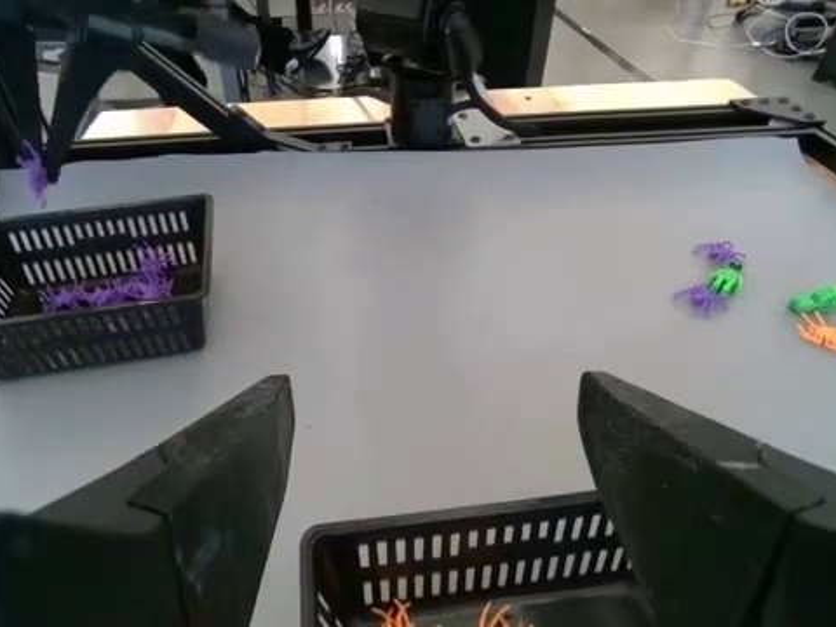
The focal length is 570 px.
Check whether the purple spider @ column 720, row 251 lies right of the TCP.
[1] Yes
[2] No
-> 1
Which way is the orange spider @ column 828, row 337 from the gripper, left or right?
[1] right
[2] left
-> 1
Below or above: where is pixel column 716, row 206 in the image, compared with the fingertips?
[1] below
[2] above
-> 2
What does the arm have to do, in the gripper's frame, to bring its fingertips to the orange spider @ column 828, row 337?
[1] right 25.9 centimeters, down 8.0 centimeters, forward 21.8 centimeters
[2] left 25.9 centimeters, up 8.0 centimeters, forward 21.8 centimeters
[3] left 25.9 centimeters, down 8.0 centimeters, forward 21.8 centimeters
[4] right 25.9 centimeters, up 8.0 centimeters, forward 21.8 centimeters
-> 1
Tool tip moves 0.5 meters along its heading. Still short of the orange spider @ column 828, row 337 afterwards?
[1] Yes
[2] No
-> 2
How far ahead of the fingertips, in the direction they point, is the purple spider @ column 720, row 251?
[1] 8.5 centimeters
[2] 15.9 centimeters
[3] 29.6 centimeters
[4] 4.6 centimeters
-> 3
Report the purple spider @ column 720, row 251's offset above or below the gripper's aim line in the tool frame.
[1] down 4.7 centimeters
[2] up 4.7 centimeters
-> 1
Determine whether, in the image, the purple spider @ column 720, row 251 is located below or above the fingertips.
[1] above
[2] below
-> 1
